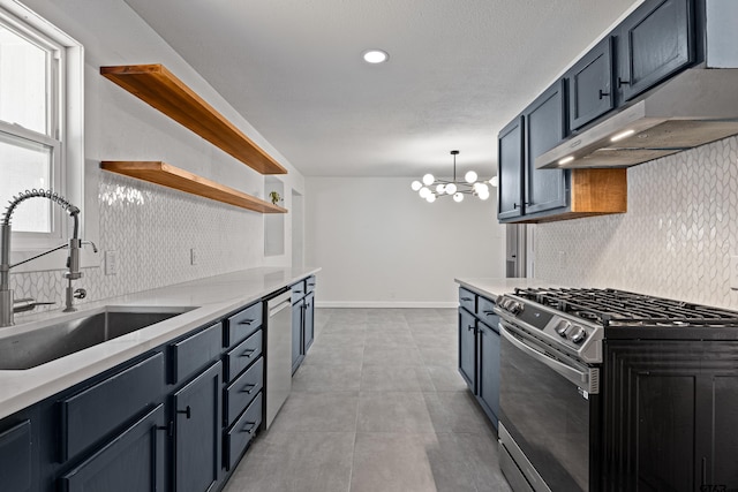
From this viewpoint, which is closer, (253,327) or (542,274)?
(253,327)

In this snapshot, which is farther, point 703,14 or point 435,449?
point 435,449

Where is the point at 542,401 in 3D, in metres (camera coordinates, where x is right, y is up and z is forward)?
(0.69, -0.62, 1.72)

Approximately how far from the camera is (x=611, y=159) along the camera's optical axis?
2.11 meters

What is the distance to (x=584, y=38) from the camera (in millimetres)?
2590

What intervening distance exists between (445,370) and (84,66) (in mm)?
3449

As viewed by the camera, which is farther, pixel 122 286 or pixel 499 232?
pixel 499 232

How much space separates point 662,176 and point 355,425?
2249 millimetres

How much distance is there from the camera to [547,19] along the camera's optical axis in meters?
2.38

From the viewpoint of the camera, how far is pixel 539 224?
151 inches

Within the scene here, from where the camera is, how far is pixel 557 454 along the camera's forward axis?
1.59 meters

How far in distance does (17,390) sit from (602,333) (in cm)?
149

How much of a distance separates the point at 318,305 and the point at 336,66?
5390 millimetres

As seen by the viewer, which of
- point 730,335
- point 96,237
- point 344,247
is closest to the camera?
point 730,335

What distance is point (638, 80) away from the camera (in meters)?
1.72

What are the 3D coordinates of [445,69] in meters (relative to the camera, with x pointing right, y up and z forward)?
(0.55, 1.26, 3.07)

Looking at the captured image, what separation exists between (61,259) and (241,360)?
907 mm

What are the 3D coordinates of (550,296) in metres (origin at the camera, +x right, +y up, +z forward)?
(0.87, -0.24, 2.06)

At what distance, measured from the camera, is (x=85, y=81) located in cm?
191

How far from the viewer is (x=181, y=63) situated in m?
2.83

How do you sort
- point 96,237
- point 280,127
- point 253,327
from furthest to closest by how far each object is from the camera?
point 280,127 → point 253,327 → point 96,237

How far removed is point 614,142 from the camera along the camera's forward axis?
1727mm

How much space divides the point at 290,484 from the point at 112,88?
2.14 metres
